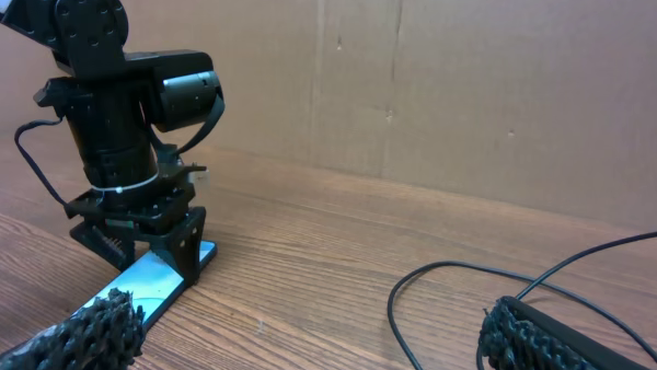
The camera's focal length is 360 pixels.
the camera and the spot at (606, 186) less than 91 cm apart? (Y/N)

Y

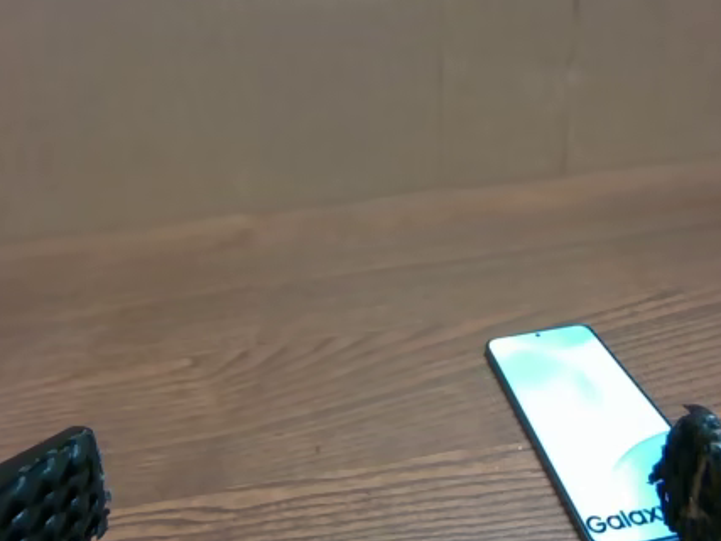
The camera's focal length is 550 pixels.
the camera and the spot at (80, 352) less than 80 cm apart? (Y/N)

Y

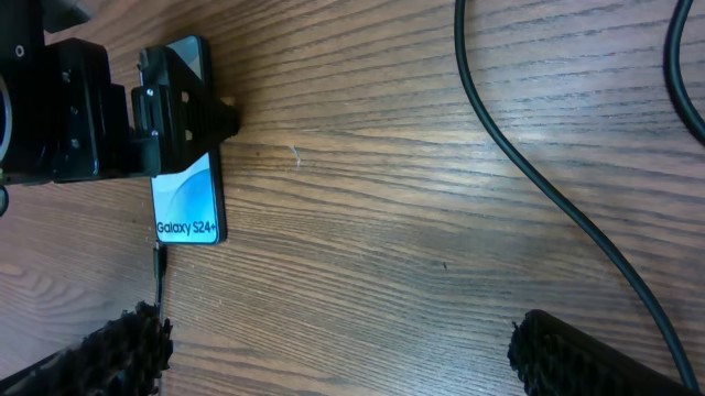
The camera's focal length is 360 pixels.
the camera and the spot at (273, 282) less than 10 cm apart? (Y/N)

N

